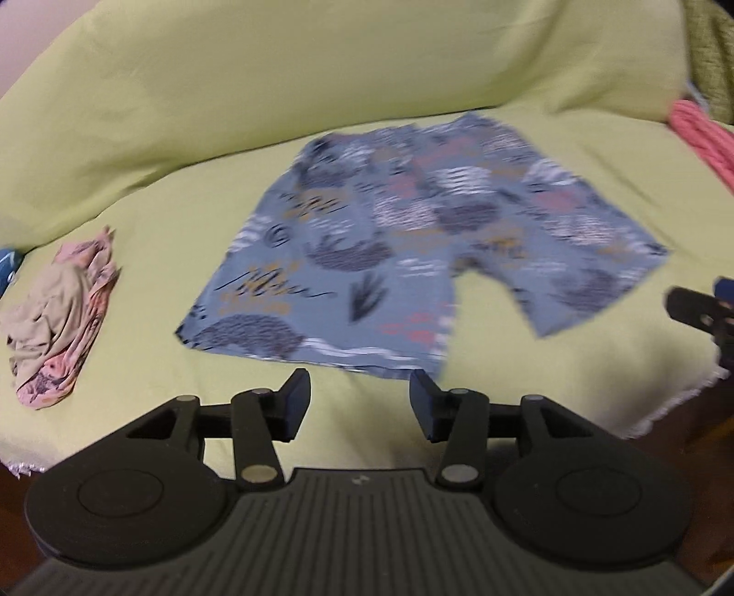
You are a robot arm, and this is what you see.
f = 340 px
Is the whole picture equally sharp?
No, the right side looks blurrier.
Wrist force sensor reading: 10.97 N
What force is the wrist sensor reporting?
The wrist force sensor reports 10.97 N.
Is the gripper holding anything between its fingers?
No, nothing.
what is distance of the green sofa seat at (183, 220) to the camera
Reply in plain English.
Depth: 51.6 centimeters.
what depth is the patterned blue shorts at (413, 239) at
Reply in plain English.
Its depth is about 36.1 centimeters.
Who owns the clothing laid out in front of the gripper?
The photo can't tell.
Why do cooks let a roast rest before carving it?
Resting helps the meat hold on to its juices when it is sliced.
